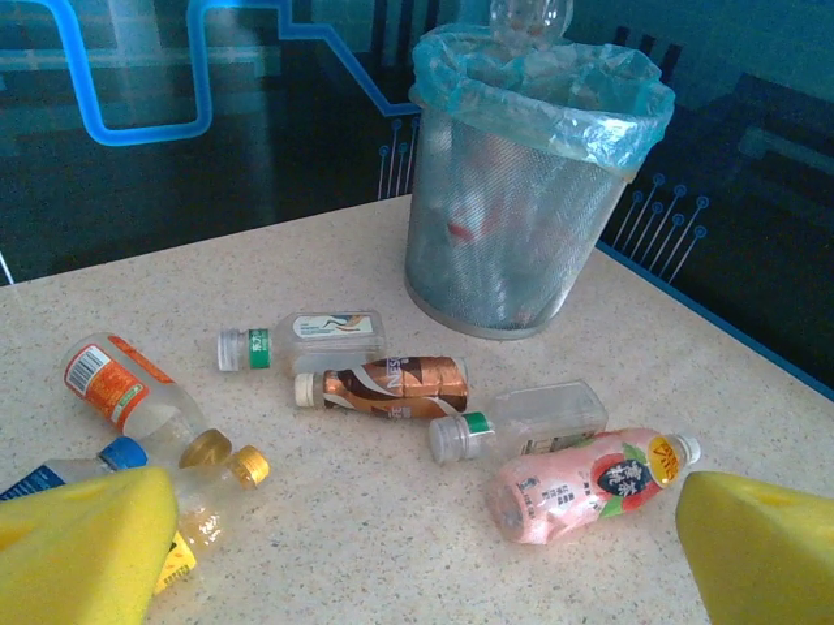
Where does the gold cap at (250, 465) sit laterally compared with the fingertips in metres?
0.135 m left, more or less.
Where does the blue-capped bottle at (78, 465) sit laterally compared with the fingertips in metres?
0.254 m left, more or less.
Where does the brown-labelled bottle at (385, 387) sit laterally compared with the fingertips in metres?
0.037 m left, more or less.
Where does the green cap at (477, 423) sit laterally compared with the fingertips in metres?
0.048 m right, more or less.
Where does the red-orange label sit laterally compared with the fingertips in metres?
0.247 m left, more or less.
Where does the pink bottle at (593, 483) sit laterally compared with the fingertips in metres?
0.141 m right, more or less.
In this image, how far are the gripper's fingertips from the light-blue plastic bag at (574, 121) in metres?
Approximately 0.404 m.
Moving forward 0.58 m along where it's aimed, does the hand stay short of the red-orange label?
no
